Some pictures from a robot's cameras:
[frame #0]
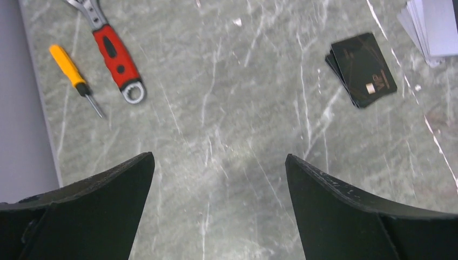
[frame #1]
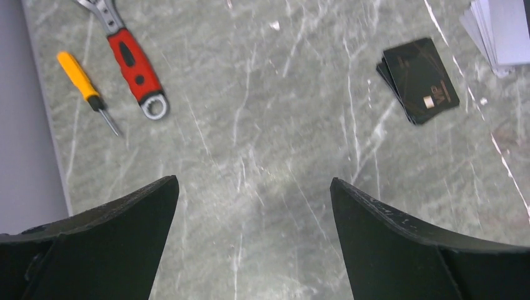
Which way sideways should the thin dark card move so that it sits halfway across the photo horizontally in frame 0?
left
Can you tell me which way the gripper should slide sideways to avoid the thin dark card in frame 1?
left
